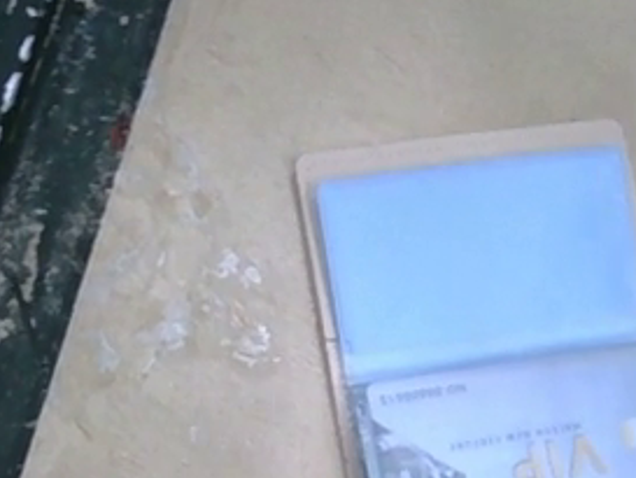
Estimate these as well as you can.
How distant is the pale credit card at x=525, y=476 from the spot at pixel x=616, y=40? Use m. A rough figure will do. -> They're about 0.15 meters apart.
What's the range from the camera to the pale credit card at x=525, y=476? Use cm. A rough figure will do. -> The pale credit card at x=525, y=476 sits about 27 centimeters away.
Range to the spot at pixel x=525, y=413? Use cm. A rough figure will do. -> About 28 centimeters.
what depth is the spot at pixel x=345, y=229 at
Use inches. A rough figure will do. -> 12 inches.
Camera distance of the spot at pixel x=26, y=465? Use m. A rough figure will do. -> 0.28 meters, roughly.
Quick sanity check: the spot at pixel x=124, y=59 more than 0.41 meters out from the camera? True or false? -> false
